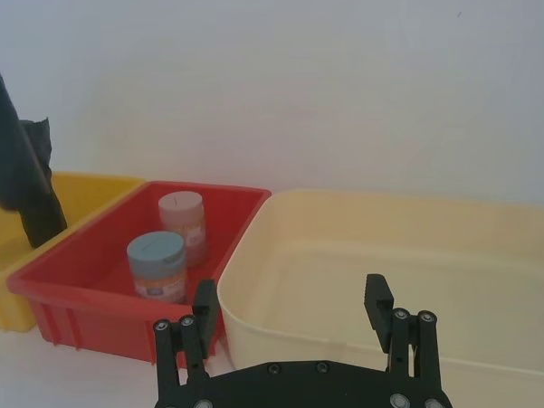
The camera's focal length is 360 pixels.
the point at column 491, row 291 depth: 378 mm
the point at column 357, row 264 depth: 422 mm
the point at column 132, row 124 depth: 533 mm
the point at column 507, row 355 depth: 309 mm
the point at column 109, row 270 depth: 404 mm
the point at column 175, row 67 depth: 484 mm
